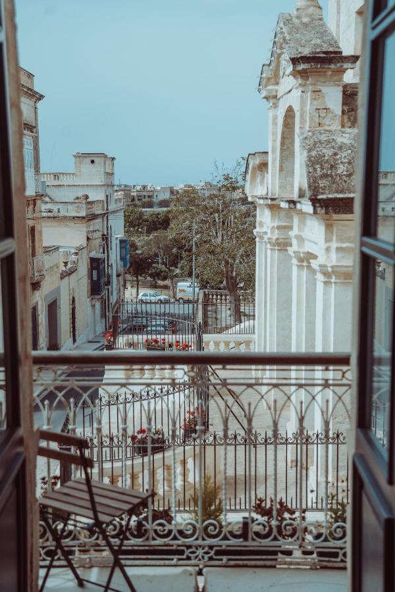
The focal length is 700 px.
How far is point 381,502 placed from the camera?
82.6 inches

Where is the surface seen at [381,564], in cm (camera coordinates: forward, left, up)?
(209, -55, -80)

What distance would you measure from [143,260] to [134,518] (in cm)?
4873

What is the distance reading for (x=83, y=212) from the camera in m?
32.3

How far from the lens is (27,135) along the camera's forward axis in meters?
24.2

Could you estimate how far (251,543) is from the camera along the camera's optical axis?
13.5 feet

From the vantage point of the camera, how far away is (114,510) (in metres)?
3.49

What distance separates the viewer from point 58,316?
27.8 m

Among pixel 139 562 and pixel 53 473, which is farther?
pixel 53 473

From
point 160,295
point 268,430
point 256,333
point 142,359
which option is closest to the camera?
point 142,359

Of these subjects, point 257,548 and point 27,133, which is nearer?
point 257,548

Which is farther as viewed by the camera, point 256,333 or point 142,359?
point 256,333

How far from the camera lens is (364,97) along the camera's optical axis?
2.29m

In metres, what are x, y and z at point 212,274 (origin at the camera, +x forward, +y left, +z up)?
(30.09, -0.64, 0.92)

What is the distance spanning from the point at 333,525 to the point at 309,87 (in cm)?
693

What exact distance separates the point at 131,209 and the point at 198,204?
106ft

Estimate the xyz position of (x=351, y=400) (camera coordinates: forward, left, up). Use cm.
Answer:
(260, -57, -39)

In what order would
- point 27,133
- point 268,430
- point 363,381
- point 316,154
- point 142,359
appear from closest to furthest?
point 363,381 → point 142,359 → point 316,154 → point 268,430 → point 27,133

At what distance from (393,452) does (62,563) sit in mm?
2741

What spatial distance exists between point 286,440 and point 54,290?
70.0ft

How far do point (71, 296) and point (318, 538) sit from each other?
26.2m

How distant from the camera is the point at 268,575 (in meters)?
4.10

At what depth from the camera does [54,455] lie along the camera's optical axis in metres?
3.36
